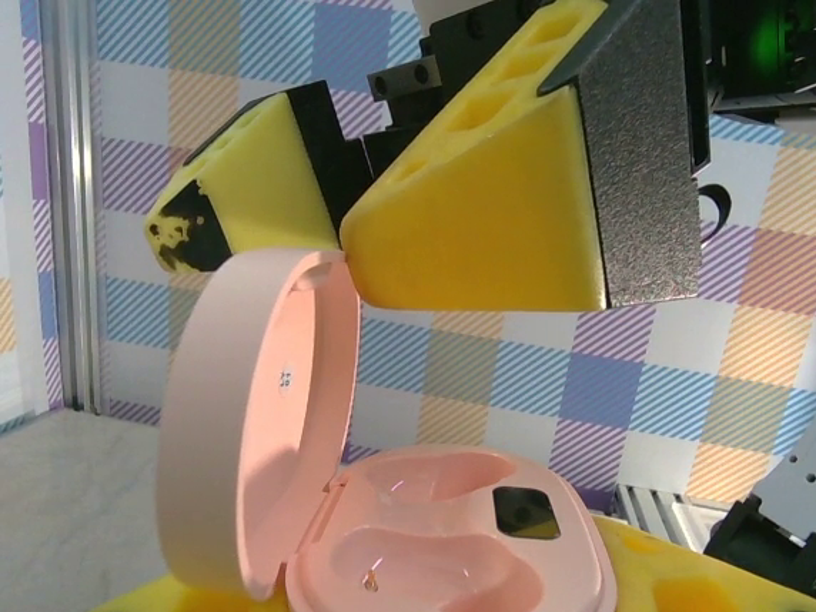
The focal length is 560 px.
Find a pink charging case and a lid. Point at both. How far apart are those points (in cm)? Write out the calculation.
Pink charging case: pixel (420, 581), depth: about 6.4 cm
Lid: pixel (251, 385), depth: about 5.7 cm
Gap across the image: about 2.9 cm
Depth gap = 6.4 - 5.7 = 0.7 cm
Distance = sqrt(gap across the image^2 + depth gap^2) = sqrt(2.9^2 + 0.7^2) = 3.0 cm
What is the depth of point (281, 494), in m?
0.080
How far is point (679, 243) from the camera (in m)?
0.098
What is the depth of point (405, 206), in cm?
7.8
